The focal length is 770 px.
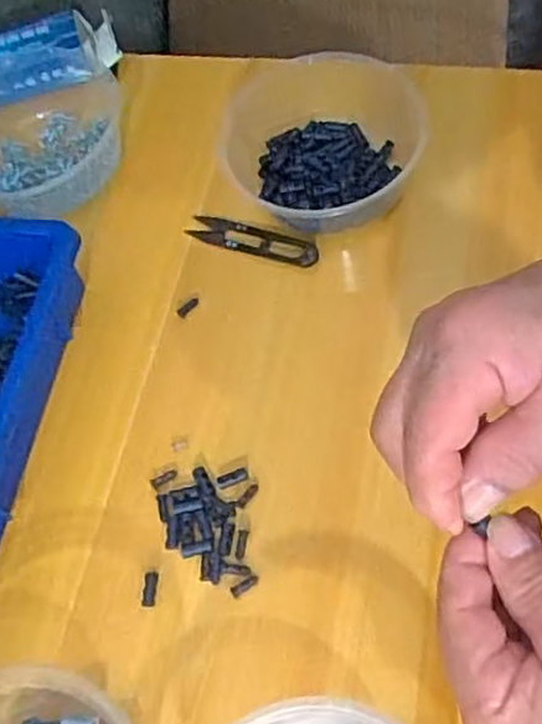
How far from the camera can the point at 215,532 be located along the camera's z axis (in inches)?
18.28

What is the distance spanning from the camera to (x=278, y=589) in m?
0.446

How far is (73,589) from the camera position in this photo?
470 millimetres

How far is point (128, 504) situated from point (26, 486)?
71 millimetres

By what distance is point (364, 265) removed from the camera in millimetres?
525

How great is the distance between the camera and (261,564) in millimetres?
454

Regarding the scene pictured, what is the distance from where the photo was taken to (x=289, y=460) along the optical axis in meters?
0.477

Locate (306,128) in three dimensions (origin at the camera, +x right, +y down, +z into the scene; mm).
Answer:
(27, -174, 564)

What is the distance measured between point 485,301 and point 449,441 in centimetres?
5.1

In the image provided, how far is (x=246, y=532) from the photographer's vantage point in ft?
1.519

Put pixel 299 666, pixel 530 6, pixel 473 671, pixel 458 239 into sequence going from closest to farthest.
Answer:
pixel 473 671, pixel 299 666, pixel 458 239, pixel 530 6

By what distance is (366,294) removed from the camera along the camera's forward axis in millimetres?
518

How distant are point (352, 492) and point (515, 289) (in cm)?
22.4

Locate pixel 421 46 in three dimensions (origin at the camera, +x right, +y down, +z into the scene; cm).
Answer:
(21.0, -44.1, 103.4)

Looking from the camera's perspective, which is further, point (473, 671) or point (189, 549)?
point (189, 549)

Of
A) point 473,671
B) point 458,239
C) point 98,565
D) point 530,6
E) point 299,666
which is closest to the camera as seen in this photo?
point 473,671

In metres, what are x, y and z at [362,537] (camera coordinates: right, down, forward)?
(0.054, 0.101, 0.447)

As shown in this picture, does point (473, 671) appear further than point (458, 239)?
No

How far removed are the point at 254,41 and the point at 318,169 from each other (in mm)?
598

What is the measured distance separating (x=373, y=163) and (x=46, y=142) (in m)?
0.262

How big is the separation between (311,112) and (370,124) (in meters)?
0.044

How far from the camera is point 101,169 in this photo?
0.589 metres

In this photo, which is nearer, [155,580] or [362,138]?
[155,580]
